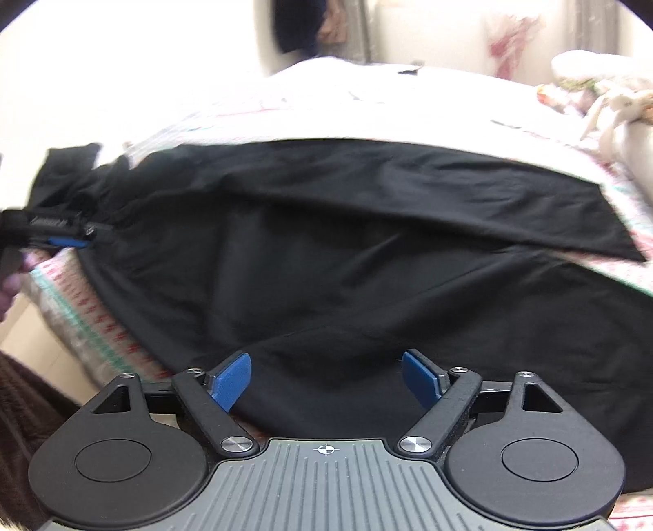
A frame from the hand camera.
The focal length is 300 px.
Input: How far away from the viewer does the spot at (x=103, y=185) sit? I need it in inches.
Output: Approximately 19.1 in.
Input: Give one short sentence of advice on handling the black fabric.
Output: Pinch it by an edge or corner and lift it gently so it doesn't bunch up.
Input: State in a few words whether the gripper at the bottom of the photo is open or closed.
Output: It is open.
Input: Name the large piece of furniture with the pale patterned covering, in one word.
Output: Bed
